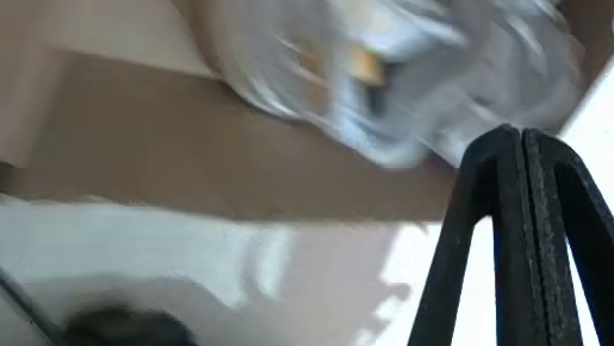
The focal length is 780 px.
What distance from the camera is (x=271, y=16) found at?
0.352 metres

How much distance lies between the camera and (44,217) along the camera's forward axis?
472 millimetres

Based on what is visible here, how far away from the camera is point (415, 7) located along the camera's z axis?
0.351 meters

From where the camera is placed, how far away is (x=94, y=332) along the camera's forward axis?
496 millimetres

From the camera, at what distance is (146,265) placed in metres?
0.518

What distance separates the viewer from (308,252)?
1.914 feet

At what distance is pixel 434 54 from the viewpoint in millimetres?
361
